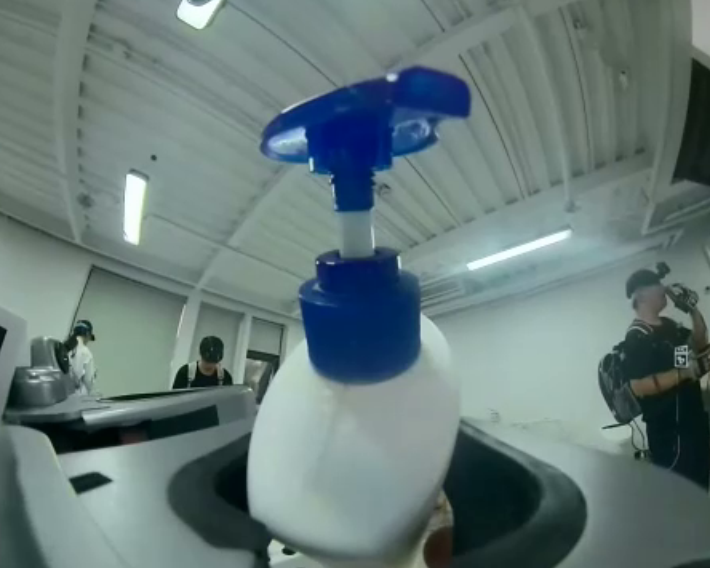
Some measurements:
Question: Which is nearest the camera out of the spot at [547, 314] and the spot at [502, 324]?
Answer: spot at [547, 314]

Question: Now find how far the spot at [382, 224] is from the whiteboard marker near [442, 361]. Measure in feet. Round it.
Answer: Not in this picture.

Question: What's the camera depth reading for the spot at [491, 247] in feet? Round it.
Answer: 9

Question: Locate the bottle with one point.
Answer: [352, 436]

